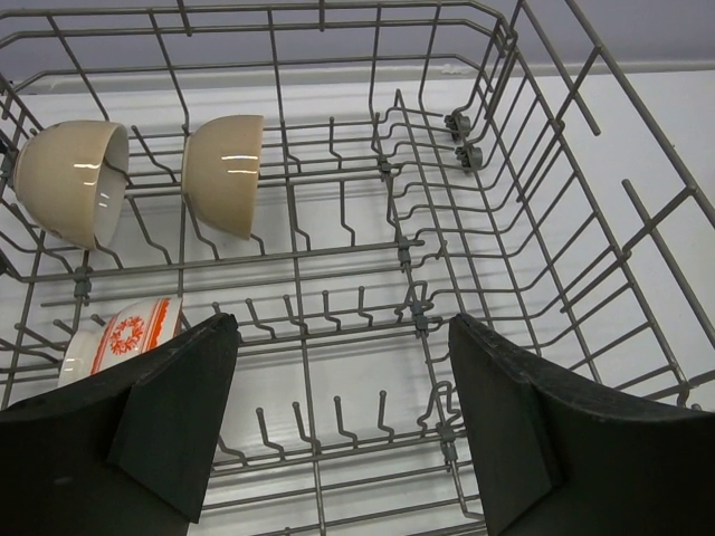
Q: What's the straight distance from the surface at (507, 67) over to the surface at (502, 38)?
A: They're about 3.0 centimeters apart.
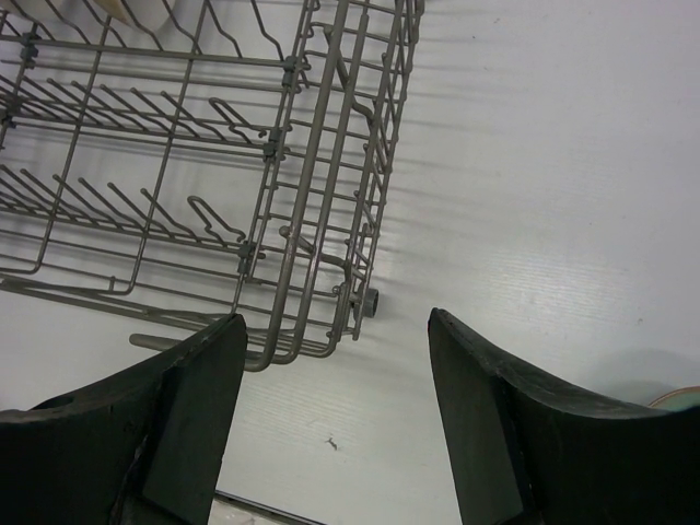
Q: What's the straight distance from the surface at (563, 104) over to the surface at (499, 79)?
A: They're about 6.4 centimeters apart.
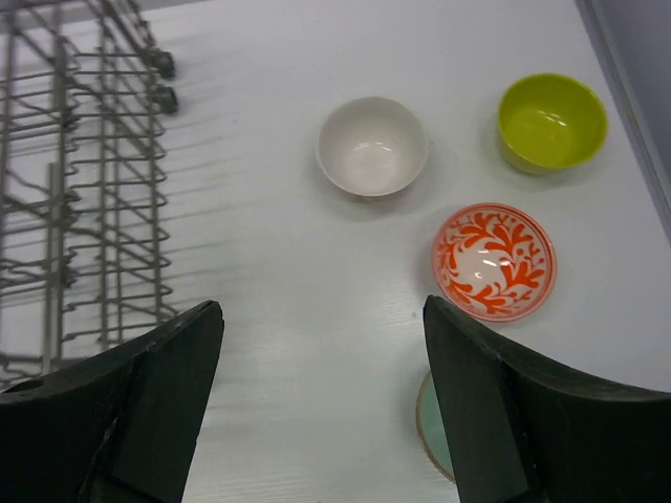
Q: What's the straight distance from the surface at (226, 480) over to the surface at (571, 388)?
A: They're about 41.1 centimeters apart.
